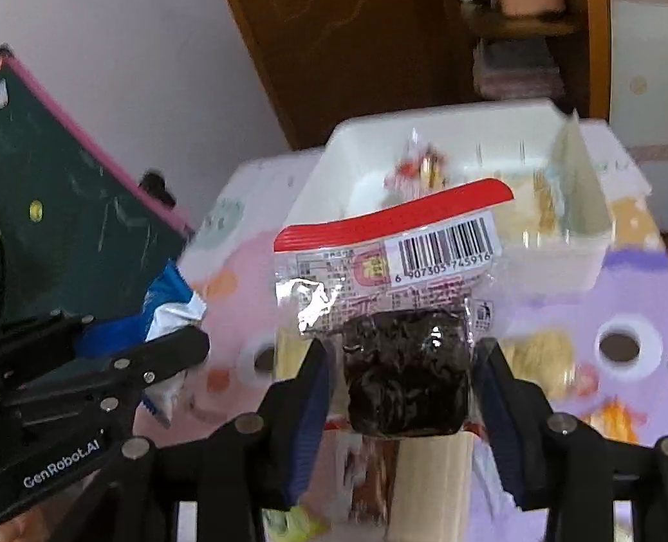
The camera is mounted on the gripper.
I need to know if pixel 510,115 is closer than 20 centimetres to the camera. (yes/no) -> No
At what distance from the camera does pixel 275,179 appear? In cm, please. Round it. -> Measured from the camera, pixel 275,179 is 66 centimetres away.
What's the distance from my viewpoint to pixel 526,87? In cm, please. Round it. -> In camera coordinates, pixel 526,87 has a depth of 98 centimetres.
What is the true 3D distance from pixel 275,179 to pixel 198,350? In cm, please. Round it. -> In the real scene, pixel 275,179 and pixel 198,350 are separated by 52 centimetres, point to point.
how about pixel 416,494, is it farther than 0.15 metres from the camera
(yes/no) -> Yes
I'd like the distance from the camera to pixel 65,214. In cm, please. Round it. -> The range from the camera to pixel 65,214 is 65 centimetres.
